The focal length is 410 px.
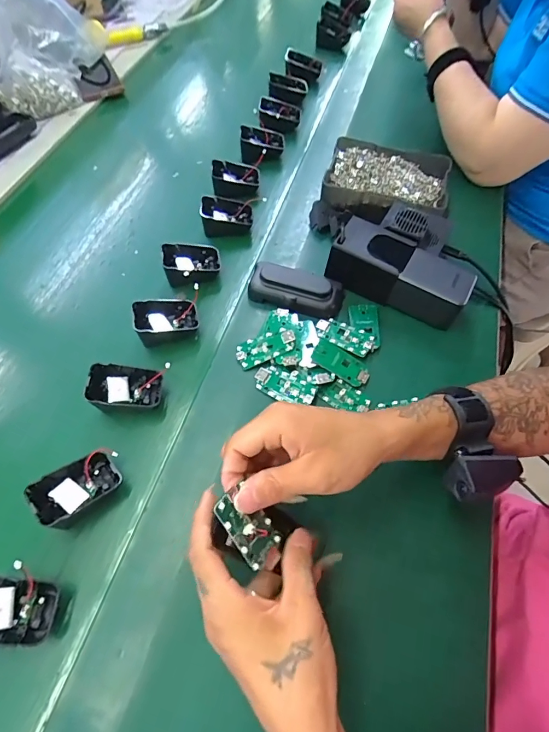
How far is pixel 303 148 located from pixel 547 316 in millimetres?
535

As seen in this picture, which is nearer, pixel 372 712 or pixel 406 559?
pixel 372 712

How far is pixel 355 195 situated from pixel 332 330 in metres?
0.197

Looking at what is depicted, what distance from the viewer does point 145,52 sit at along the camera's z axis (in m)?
0.897

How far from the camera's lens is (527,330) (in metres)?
0.767

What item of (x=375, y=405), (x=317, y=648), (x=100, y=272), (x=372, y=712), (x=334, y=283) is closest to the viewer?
(x=317, y=648)

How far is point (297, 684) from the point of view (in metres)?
0.231

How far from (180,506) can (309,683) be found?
0.172 metres

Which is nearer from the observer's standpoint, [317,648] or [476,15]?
[317,648]

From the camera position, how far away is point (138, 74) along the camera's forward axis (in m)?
0.939

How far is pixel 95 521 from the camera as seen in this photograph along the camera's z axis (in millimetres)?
371

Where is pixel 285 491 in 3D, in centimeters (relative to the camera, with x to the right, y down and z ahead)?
(0.7, 8.5, 27.4)

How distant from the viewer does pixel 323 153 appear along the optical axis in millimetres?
635

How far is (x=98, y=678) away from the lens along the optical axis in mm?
300

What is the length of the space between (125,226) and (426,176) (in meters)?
0.424

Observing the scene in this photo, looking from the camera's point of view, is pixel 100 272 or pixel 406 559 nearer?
pixel 406 559

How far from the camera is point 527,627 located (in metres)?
0.368

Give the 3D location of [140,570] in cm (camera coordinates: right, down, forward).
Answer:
(-10.8, 16.4, 32.7)

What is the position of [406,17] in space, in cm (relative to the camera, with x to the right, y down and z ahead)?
(20.7, -54.7, 63.7)

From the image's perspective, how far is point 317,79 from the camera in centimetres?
77.2

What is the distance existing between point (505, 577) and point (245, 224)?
19.91 inches

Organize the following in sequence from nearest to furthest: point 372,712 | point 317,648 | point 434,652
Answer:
point 317,648 → point 372,712 → point 434,652

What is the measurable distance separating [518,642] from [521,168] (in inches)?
22.81
